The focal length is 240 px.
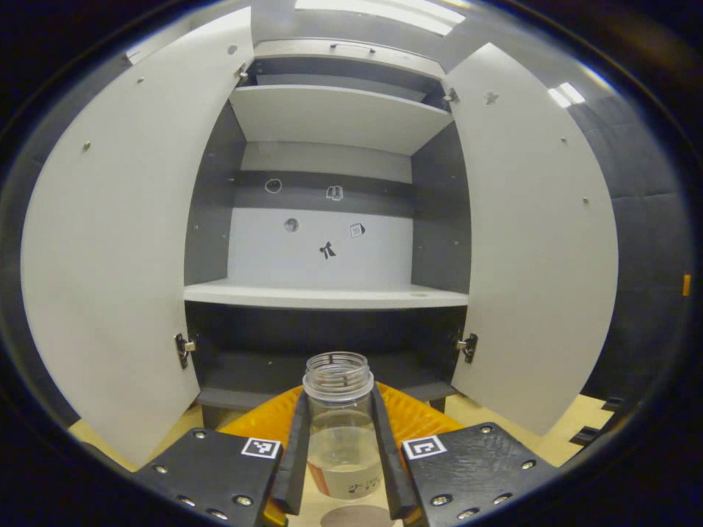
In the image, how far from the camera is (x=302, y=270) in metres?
0.618

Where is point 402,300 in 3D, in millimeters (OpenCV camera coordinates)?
(79, 65, 352)

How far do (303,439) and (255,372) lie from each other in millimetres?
436

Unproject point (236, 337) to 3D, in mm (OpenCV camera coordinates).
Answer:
(-307, 227, 547)

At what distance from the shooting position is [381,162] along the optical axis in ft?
2.147

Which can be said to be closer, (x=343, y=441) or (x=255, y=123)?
(x=343, y=441)

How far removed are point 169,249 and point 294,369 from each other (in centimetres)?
38.6

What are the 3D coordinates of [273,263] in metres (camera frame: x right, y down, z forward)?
(-0.208, 0.001, 0.600)

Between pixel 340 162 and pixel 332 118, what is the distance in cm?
16.8

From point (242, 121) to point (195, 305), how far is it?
522 millimetres

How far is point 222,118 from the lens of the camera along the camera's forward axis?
35.3cm

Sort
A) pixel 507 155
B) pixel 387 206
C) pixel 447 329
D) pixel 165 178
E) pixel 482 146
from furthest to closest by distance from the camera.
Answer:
1. pixel 387 206
2. pixel 447 329
3. pixel 482 146
4. pixel 507 155
5. pixel 165 178

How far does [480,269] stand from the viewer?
37.3 centimetres

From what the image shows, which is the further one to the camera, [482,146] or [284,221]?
[284,221]

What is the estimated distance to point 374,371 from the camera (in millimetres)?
478

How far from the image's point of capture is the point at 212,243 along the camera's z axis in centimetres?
44.3

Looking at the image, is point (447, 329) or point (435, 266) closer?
point (447, 329)

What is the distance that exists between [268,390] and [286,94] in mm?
692

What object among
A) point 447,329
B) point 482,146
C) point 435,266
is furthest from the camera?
point 435,266

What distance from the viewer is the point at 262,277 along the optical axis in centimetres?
59.3

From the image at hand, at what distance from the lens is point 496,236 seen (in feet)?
1.085

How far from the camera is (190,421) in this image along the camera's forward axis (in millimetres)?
305

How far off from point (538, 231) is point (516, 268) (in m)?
0.073
